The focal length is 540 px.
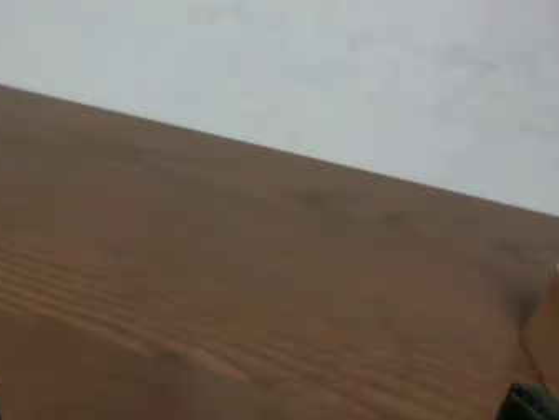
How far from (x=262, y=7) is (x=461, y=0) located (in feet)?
0.65

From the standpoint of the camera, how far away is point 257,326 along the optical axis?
36.4cm

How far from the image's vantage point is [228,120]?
64.0 centimetres

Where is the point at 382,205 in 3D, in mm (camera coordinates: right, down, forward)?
(103, -5, 556)

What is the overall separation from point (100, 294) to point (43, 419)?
0.10 metres

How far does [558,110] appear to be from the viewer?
0.58 m

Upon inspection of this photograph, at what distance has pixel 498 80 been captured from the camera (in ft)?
1.88

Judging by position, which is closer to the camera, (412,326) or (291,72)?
(412,326)

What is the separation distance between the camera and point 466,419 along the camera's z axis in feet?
1.07

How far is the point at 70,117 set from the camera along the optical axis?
60.4 cm

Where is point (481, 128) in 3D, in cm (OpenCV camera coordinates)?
(21.7, -8.8, 59.8)

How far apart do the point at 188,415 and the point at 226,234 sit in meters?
0.19

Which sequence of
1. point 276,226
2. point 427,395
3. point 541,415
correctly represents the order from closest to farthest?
point 541,415
point 427,395
point 276,226

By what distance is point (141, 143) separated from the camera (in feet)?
1.89

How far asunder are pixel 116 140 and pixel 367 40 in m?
0.29

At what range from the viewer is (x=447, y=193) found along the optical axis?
24.02 inches

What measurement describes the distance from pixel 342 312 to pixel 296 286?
1.59 inches

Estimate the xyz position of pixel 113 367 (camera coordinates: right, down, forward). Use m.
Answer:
(-0.098, 0.093, 0.309)

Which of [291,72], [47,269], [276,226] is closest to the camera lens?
[47,269]

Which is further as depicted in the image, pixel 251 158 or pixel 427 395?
pixel 251 158

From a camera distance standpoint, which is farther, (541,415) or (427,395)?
(427,395)

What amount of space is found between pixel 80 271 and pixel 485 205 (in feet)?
1.41

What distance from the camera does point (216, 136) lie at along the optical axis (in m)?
0.63
